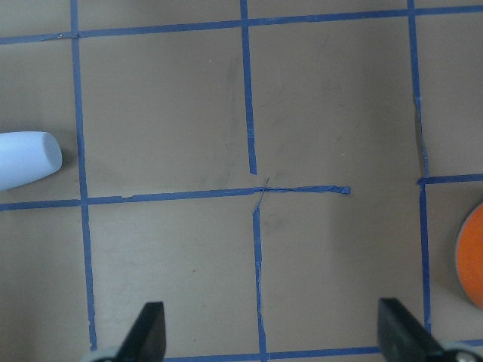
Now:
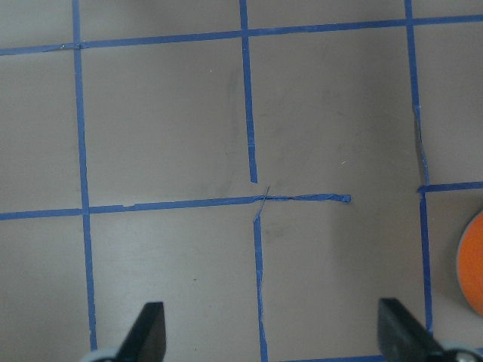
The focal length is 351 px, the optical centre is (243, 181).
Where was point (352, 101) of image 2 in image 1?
[352, 92]
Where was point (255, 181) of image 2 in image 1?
[254, 172]
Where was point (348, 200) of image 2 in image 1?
[347, 192]
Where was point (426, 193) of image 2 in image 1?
[426, 185]
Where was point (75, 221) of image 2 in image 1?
[74, 212]
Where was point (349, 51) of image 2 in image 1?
[349, 42]
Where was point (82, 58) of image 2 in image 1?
[80, 47]
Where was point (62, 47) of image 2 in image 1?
[60, 37]
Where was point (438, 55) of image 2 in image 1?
[440, 46]
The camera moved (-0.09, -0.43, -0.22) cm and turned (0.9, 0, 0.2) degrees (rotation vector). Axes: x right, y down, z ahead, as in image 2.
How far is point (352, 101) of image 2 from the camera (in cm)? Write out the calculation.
Same point in image 1: (352, 92)
Lens distortion: small
Corrected for the turn = (352, 92) rotated by (-0.9, 0, -0.2) degrees = (351, 97)
Parallax in y = 97 - 101 = -4 px, too small to triangulate
Estimated depth ≈ 50.2 cm
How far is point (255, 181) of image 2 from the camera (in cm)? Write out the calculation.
Same point in image 1: (254, 172)
Lens distortion: small
Corrected for the turn = (254, 172) rotated by (-0.9, 0, -0.2) degrees = (254, 177)
Parallax in y = 177 - 181 = -4 px, too small to triangulate
Estimated depth ≈ 50.5 cm
